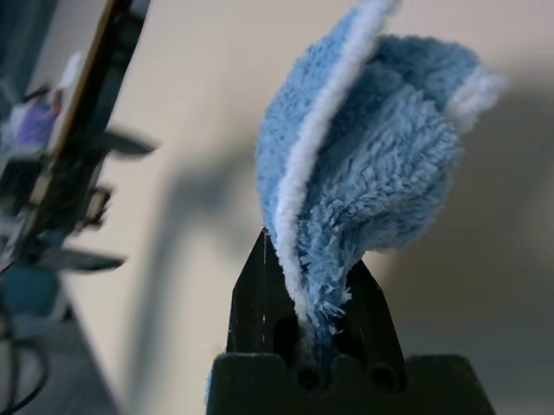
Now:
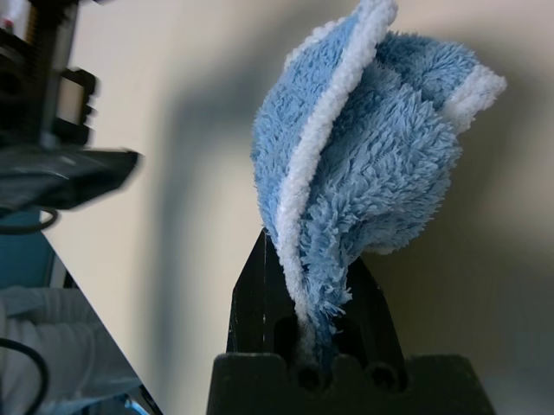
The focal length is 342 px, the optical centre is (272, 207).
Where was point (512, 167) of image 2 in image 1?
hidden
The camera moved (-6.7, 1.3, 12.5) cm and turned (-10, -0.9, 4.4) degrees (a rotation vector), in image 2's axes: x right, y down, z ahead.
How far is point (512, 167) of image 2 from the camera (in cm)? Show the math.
In image 1: hidden, so can't triangulate
Depth ~ 12.6 cm
